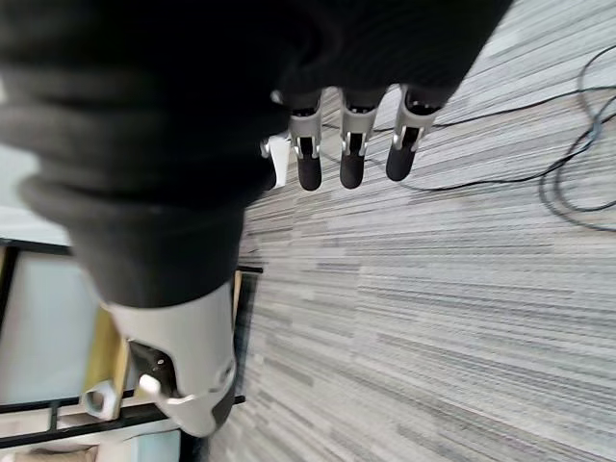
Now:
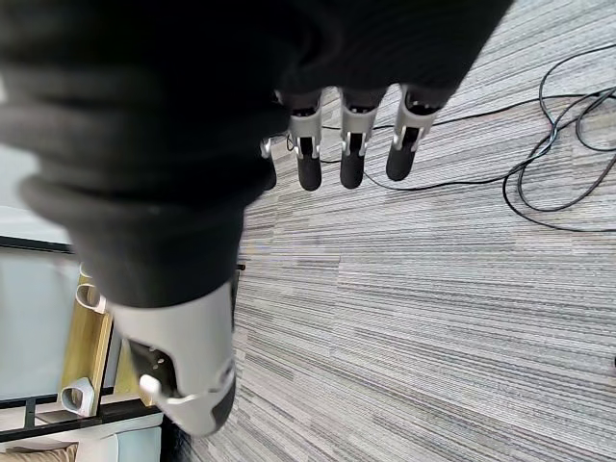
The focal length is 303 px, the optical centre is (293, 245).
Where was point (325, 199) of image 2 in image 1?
[346, 201]
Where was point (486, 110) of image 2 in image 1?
[519, 104]
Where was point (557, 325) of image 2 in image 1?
[600, 333]
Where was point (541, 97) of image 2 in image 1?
[580, 90]
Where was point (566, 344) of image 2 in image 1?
[609, 353]
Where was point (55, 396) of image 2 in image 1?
[77, 398]
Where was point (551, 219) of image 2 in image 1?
[594, 220]
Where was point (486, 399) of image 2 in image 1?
[520, 412]
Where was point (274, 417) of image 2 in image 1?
[293, 423]
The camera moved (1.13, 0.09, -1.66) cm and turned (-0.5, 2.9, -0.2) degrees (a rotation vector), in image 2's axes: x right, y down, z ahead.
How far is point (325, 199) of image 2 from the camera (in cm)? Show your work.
Same point in image 1: (346, 201)
Lens distortion: small
With the camera's turn undone = (346, 201) rotated by (0.5, -2.9, 0.2) degrees = (331, 199)
Shift in x = 331 - 325 = 6 px, too small to triangulate
Depth by eye: about 99.3 cm
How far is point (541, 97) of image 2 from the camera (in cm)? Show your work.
Same point in image 1: (580, 90)
Lens distortion: small
With the camera's turn undone = (580, 90) rotated by (0.5, -2.9, 0.2) degrees = (554, 95)
Shift in x = 554 - 541 = 13 px
Pixels from centre = 554 - 293 = 261 px
Depth = (focal length * move right - pixels from centre * move ahead) / shift = (303 * 1.13 - 261 * (-1.66)) / 13 = (342.39 - (-433.26)) / 13 = 775.65 / 13 = 59.7 cm
